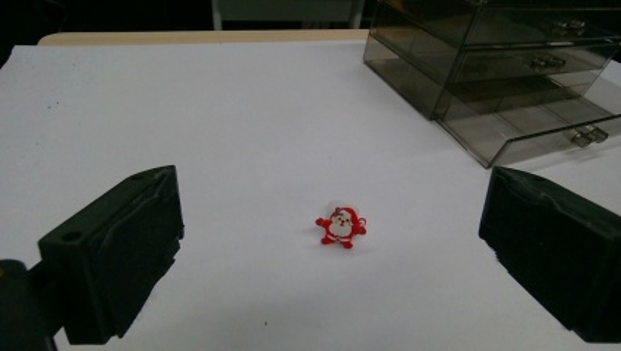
If you stretched a string from the surface at x=182, y=329 straight to the surface at x=198, y=108, how long would it be? Use cm. -> 18.8 centimetres.
From where this photo was taken, how far away is the surface at x=50, y=250? Use cm. -> 5.6 centimetres.
Is the surface at x=110, y=157 farther from the camera than the surface at x=198, y=108, or is it the other way around? -> The surface at x=198, y=108.
What distance is the surface at x=136, y=91 from the camera at? Use cm. -> 28.5 centimetres.
Check if the surface at x=462, y=88 is closer to camera than the surface at x=182, y=329. -> No.
